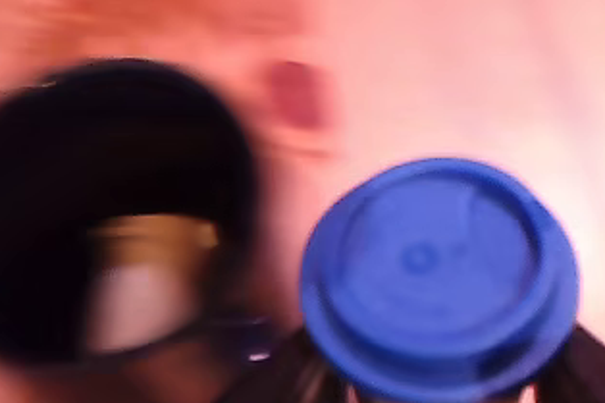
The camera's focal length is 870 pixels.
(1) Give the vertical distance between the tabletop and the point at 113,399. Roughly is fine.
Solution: ~8 centimetres
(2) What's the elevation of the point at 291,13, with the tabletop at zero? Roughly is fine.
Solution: ~0 centimetres
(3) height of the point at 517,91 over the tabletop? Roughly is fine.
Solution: ~0 centimetres
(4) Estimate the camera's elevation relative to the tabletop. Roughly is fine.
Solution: ~26 centimetres
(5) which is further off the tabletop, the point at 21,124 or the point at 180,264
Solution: the point at 21,124
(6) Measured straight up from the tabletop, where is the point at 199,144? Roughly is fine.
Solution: ~7 centimetres
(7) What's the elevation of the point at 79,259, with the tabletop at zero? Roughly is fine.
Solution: ~3 centimetres
